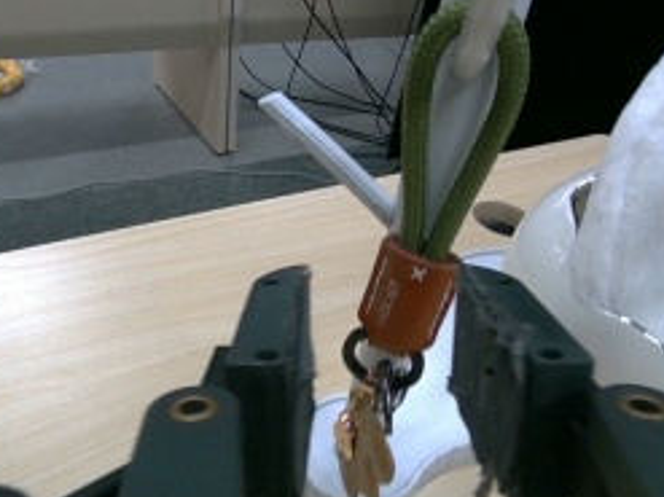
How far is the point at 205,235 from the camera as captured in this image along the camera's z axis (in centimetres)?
38.9

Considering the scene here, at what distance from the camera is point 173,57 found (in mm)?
1894

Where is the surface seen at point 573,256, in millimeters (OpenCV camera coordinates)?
(101, 3, 243)

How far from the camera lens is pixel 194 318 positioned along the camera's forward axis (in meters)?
0.326

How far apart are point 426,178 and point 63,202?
151.3 centimetres

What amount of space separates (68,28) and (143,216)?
47.1cm

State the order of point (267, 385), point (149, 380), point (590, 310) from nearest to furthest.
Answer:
point (267, 385)
point (590, 310)
point (149, 380)

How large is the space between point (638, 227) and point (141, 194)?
1.488 m

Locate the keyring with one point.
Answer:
(409,294)

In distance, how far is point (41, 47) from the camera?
4.564 ft

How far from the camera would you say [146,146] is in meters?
1.782

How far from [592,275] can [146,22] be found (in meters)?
1.481

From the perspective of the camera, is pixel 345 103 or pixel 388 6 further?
pixel 345 103

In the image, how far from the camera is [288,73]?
7.243 ft

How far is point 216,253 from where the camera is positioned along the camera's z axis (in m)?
0.374

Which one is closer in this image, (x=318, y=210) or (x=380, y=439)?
(x=380, y=439)

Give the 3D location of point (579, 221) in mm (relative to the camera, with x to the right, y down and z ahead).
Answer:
(114, -12, 267)

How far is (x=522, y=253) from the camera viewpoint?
0.273 meters
